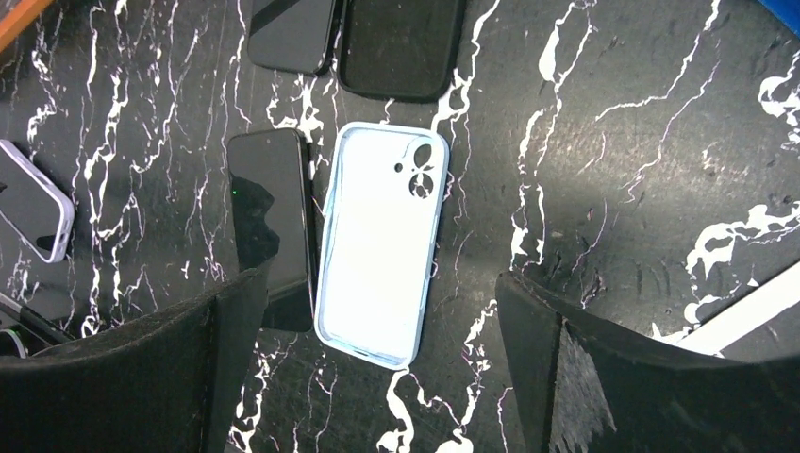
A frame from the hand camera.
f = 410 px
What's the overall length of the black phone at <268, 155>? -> around 0.149 m
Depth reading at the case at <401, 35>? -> Its depth is about 0.247 m.
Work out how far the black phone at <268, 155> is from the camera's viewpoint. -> About 0.298 m from the camera.
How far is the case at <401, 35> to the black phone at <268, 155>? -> The distance is about 0.127 m.
